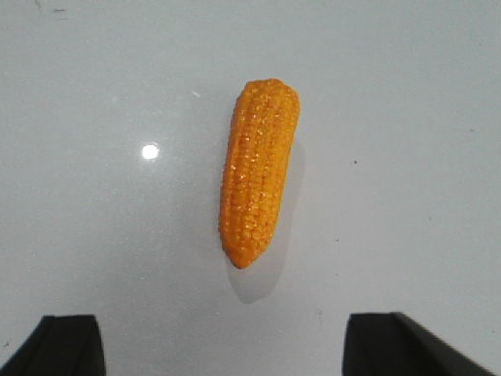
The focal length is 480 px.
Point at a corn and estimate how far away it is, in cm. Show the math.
Pixel: (266, 116)
Edge pixels: (235, 265), (273, 79)
Size in the image = √((273 - 235)² + (265 - 79)²) = 190 px
Physical size ≈ 13.4 cm
Distance = focal length × physical size / size in the image = 480 × 13.4 / 190 = 33.9 cm
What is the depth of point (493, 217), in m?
0.341
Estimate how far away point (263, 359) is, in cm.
30.3
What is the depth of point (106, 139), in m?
0.368
